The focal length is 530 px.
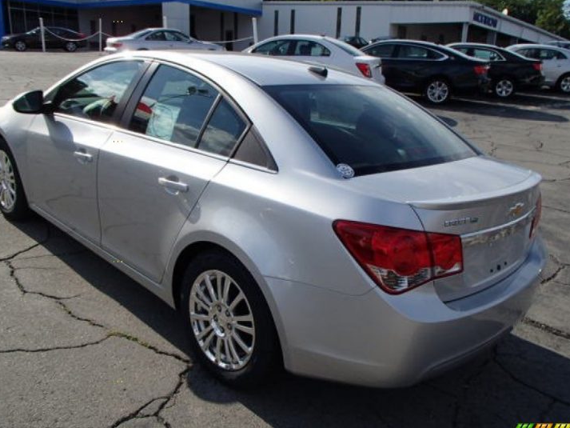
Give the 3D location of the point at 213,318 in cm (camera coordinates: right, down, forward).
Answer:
(-37, 53, 271)

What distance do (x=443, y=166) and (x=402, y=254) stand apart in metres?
0.83

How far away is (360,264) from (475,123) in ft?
37.1

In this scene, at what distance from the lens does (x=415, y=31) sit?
157ft

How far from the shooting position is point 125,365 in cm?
285

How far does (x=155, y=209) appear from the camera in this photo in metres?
2.90

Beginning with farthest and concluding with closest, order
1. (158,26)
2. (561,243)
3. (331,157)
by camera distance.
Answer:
1. (158,26)
2. (561,243)
3. (331,157)

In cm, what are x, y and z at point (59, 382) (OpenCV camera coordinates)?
(-115, 86, 267)

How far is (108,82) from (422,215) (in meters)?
2.46

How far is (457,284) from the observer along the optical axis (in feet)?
7.41

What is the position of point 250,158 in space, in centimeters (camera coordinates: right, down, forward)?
(-17, -27, 258)

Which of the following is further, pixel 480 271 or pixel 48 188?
pixel 48 188

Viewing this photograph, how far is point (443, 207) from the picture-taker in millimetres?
2171

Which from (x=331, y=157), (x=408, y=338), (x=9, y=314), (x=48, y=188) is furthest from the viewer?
(x=48, y=188)

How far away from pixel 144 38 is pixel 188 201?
68.0ft

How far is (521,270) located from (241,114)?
1.61 meters

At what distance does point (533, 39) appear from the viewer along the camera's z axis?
159ft

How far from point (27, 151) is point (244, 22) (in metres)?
48.3

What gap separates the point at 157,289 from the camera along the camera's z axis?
302cm

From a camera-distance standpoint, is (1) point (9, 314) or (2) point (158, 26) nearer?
(1) point (9, 314)

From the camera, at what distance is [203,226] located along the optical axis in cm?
258

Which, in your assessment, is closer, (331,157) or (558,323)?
(331,157)

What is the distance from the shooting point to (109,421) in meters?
2.44
